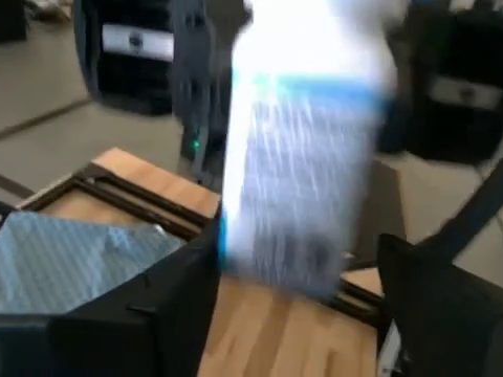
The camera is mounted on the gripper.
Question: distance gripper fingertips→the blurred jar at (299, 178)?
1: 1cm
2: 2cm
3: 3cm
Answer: 3

